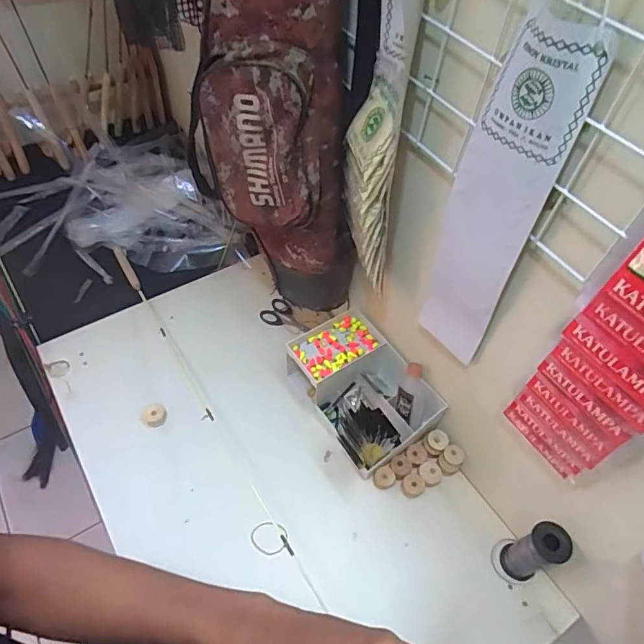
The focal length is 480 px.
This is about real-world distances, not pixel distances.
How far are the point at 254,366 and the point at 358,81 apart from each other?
0.487 meters

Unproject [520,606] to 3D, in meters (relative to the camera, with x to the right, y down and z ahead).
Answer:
(0.268, 0.385, 0.652)

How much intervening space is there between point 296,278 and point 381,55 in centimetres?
35.4

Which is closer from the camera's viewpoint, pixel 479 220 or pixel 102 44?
pixel 479 220

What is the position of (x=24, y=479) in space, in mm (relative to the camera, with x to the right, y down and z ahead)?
(-855, 454, 1365)

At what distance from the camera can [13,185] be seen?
104.3 cm

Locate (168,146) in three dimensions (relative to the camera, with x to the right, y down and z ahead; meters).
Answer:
(-0.360, -0.411, 1.136)

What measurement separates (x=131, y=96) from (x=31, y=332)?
2.325 ft

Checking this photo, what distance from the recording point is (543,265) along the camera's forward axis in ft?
1.613

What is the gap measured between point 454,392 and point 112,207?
2.622ft

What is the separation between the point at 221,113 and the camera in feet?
1.960

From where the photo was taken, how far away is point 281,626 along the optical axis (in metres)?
0.321

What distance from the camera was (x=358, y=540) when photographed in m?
0.702

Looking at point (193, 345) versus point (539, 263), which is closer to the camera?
point (539, 263)

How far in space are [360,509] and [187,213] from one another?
26.65 inches

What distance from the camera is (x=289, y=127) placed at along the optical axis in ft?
1.904

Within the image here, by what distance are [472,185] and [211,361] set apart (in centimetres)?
55.4

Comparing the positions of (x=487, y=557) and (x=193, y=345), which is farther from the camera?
(x=193, y=345)

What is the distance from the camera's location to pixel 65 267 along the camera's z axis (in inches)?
36.85

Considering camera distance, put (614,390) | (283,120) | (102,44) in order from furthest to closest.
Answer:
(102,44), (283,120), (614,390)

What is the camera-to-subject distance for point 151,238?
97.9 cm

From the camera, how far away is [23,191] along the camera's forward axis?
1045 millimetres

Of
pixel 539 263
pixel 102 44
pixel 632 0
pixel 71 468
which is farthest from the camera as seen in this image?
pixel 71 468
